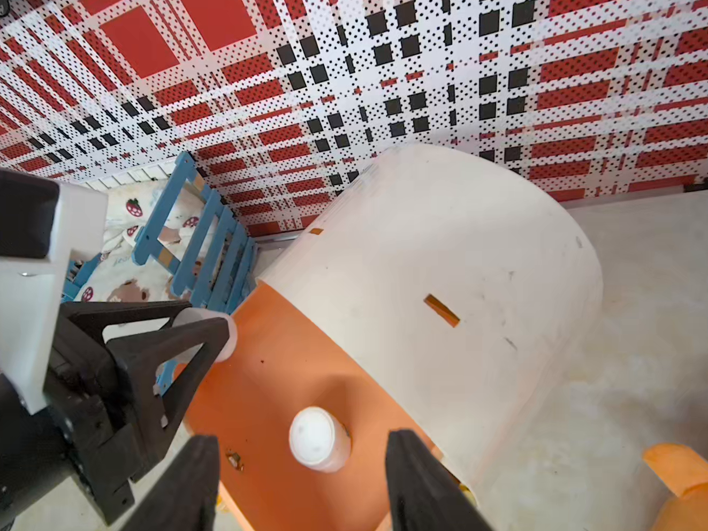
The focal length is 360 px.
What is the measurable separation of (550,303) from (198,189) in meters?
0.45

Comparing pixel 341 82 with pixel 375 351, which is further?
pixel 341 82

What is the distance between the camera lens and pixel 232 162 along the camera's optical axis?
56.6cm

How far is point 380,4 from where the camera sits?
1.247 ft

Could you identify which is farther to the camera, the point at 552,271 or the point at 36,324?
the point at 552,271

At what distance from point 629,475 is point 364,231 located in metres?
0.32

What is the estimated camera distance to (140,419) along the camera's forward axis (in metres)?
0.16

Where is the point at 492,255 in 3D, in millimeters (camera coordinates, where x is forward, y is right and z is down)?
(241, 83, -6)

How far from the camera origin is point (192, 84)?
453mm

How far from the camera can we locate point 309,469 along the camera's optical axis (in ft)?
0.82

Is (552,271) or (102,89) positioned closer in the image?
(552,271)

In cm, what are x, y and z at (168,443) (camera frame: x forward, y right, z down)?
(18.3, -10.1, 9.0)

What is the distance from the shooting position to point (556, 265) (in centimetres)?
25.0

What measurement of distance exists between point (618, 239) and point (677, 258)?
54 millimetres

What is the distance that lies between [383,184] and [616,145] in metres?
0.37

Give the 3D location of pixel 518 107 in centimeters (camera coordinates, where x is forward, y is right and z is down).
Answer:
(47.0, 19.3, -17.9)

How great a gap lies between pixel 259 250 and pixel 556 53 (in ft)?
1.59

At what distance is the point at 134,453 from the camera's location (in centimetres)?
16.0

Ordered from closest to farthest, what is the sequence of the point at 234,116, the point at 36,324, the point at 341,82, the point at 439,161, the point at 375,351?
1. the point at 36,324
2. the point at 375,351
3. the point at 439,161
4. the point at 341,82
5. the point at 234,116

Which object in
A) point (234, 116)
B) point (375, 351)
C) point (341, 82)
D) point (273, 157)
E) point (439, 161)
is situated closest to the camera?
point (375, 351)

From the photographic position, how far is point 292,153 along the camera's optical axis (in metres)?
0.55

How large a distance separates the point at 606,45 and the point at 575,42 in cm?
2.9

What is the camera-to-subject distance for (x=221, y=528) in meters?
0.41
